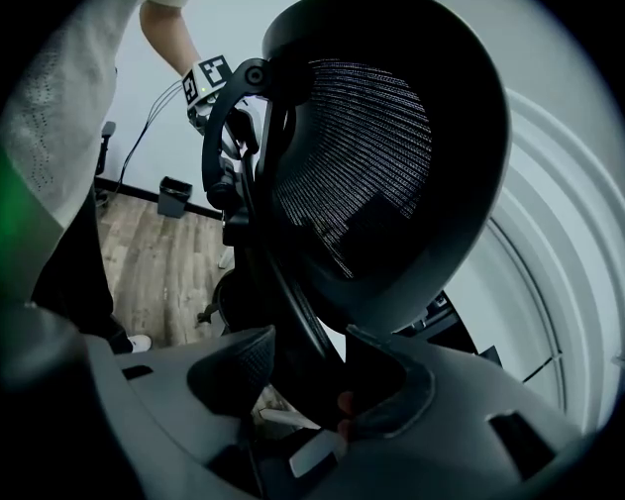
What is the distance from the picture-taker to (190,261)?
975 millimetres

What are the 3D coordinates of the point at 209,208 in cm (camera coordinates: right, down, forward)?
(-103.8, -42.0, 130.8)

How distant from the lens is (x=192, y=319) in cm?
75.2

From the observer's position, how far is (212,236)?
1287mm

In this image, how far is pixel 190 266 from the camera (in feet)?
3.124

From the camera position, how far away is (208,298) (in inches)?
36.45

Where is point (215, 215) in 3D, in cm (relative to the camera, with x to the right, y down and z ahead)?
(-102.4, -36.7, 140.0)

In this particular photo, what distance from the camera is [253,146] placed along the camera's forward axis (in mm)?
248

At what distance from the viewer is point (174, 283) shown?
31.04 inches

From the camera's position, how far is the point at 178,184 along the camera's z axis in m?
0.977

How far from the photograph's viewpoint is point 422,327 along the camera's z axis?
0.920m
